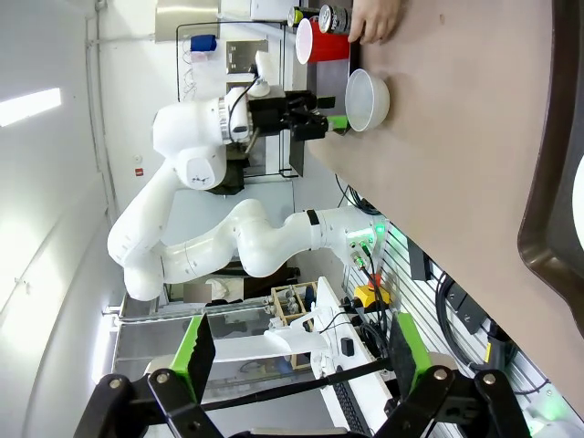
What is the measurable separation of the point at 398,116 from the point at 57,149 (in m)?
3.25

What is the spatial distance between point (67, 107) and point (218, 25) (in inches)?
80.00

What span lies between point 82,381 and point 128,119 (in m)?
3.08

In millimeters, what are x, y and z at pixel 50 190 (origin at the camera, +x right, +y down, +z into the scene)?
(-2258, -335, 2440)

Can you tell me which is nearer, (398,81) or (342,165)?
(398,81)

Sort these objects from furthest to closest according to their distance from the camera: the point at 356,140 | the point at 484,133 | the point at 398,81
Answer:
the point at 356,140 → the point at 398,81 → the point at 484,133

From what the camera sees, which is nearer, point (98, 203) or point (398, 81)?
point (398, 81)

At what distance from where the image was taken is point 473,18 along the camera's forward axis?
309 millimetres

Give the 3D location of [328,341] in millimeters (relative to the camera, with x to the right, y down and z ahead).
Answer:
(119, 422, 1161)

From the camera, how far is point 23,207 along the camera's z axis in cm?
199.6

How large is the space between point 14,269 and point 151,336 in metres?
2.16

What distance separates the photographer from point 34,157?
2.15 metres

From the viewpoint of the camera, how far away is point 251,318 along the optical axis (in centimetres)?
390.4

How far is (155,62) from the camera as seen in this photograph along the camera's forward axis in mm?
3425

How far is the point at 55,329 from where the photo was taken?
236.0 centimetres

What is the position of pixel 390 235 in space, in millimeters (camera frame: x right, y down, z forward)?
(252, 25, 866)

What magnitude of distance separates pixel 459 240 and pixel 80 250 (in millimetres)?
3617

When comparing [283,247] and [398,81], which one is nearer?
[398,81]

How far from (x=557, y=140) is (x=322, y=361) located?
46.93 inches

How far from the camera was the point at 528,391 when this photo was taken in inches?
16.15

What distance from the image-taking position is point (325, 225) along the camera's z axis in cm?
93.0

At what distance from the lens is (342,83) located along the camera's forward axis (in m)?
0.67

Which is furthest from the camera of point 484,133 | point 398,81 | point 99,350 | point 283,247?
point 99,350
